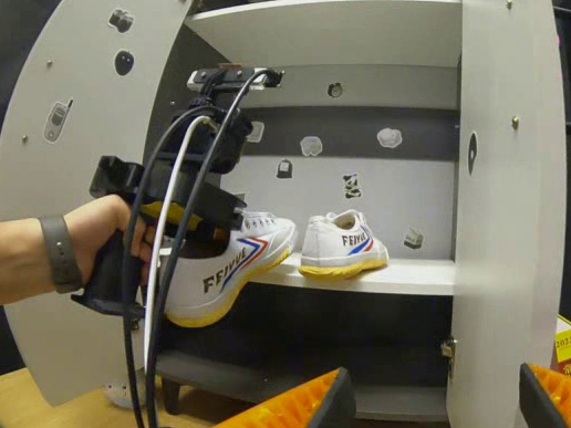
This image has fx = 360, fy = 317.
Of the spot at 259,291 and the yellow box at pixel 567,348, which is a longer way from the camera?
A. the yellow box at pixel 567,348 B. the spot at 259,291
=> B.
Taking 0.18 meters as the threshold, is the resting shoe at pixel 343,243 beyond it from the camera?
A. Yes B. No
=> A.
Depth to the spot at 184,102, please.
A. 0.63 meters B. 1.04 meters
=> A.
